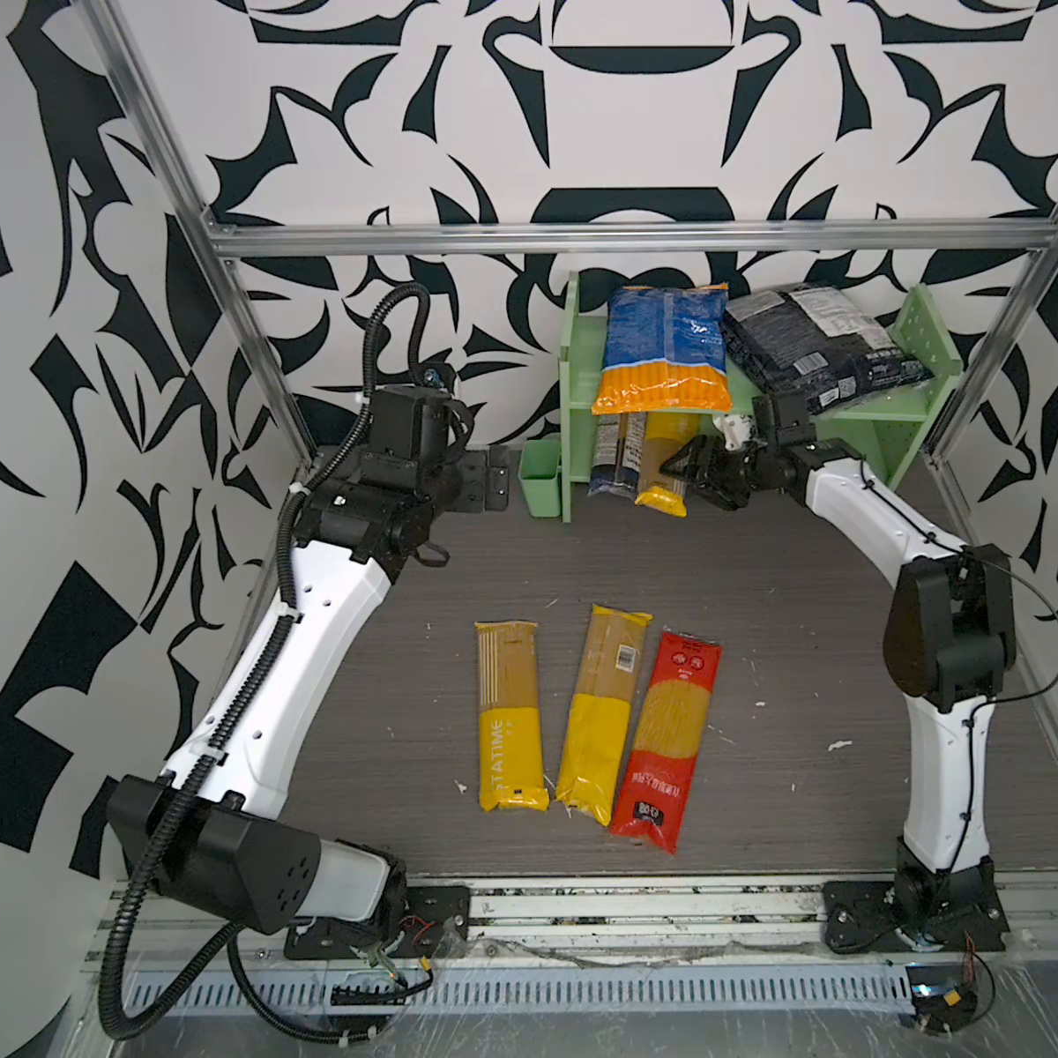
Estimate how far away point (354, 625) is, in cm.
48.9
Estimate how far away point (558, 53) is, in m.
0.795
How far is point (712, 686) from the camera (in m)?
0.925
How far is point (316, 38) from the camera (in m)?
0.766
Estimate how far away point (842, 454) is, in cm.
73.5
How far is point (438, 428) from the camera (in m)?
0.564
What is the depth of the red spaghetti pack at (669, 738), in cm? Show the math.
Edge pixels: (636, 729), (702, 746)
Physical size ≈ 8.8 cm
Size in pixels = sqrt((702 - 636)^2 + (746 - 729)^2) = 68 px
Focal length ≈ 670 px
Depth = focal length * physical size / size in pixels = 670 * 8.8 / 68 = 86.7 cm
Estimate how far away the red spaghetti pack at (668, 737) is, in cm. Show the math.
Edge pixels: (643, 840), (694, 634)
Physical size ≈ 28.1 cm
Size in pixels = sqrt((694 - 643)^2 + (840 - 634)^2) = 212 px
Depth = focal length * physical size / size in pixels = 670 * 28.1 / 212 = 88.8 cm
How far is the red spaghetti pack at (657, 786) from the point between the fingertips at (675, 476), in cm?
42.1
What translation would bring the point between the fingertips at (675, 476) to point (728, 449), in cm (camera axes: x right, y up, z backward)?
6.2, 3.2, 7.6
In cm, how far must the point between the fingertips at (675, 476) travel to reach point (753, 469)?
14.5
